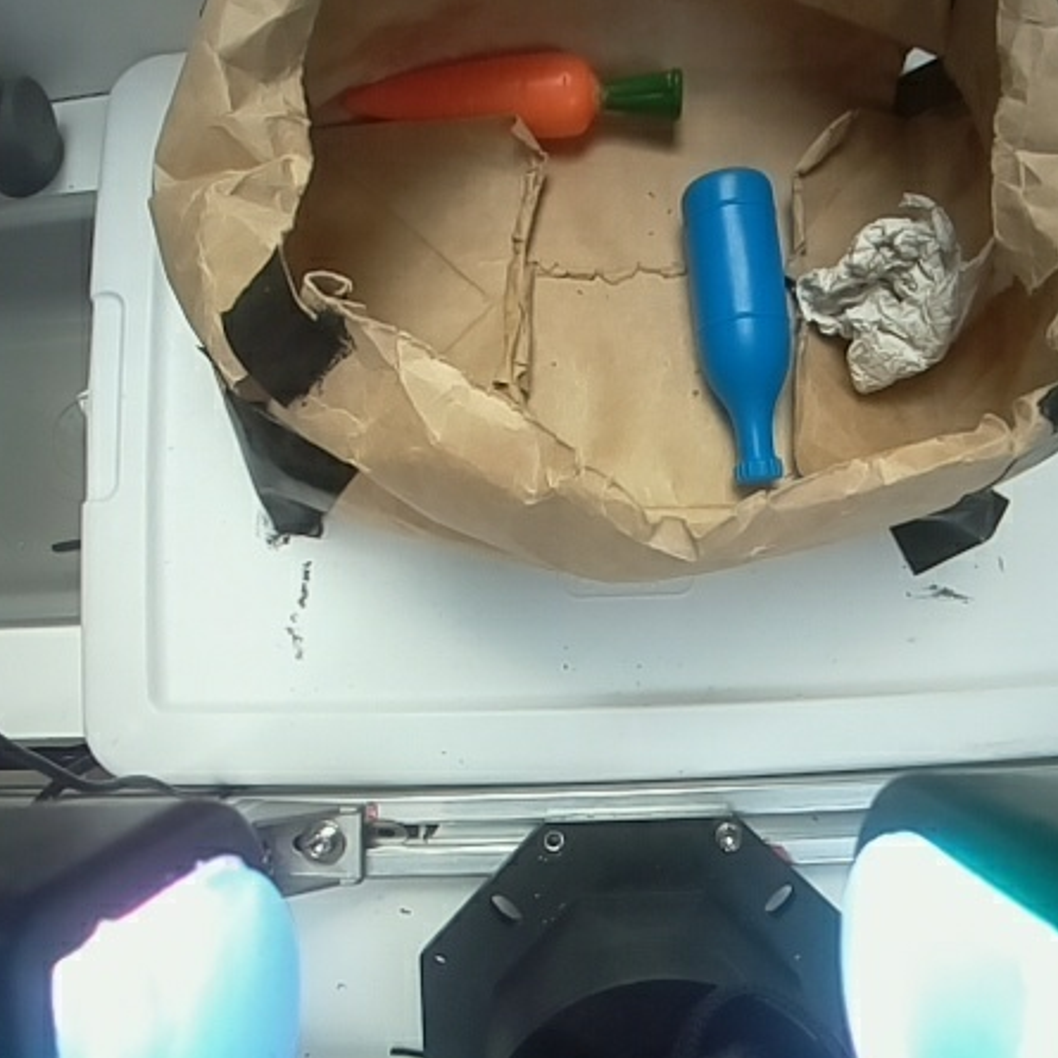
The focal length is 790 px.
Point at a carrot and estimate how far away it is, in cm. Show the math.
Pixel: (552, 91)
Opposite edges: (343, 96), (678, 96)
Apparent span = 678 - 343 = 335 px
Physical span ≈ 12.5 cm
Distance = focal length * physical span / apparent span = 790 * 12.5 / 335 = 29.5 cm
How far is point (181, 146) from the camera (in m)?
0.200
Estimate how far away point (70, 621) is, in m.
0.302
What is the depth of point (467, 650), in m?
0.290
